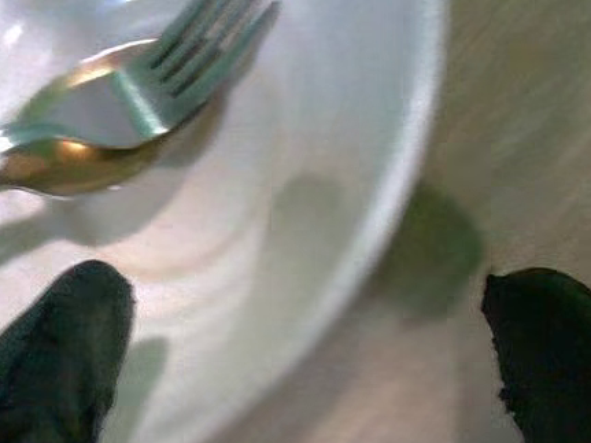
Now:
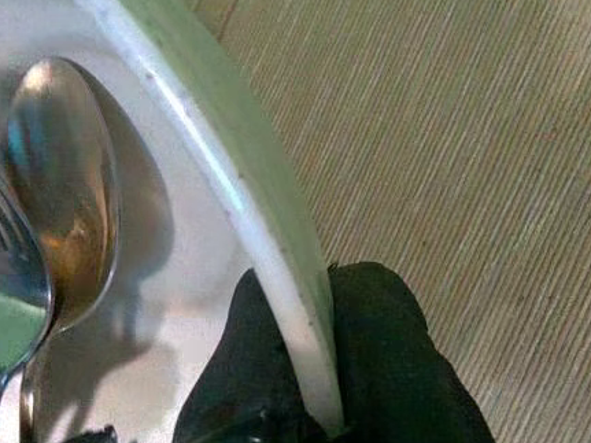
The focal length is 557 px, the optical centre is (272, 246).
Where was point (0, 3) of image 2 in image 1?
out of view
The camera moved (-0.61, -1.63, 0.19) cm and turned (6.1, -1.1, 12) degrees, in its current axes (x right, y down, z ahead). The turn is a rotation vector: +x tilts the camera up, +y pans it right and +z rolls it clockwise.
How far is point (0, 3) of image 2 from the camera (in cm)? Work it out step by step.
Same point in image 1: out of view, so can't triangulate
Depth by eye ≈ 11.1 cm
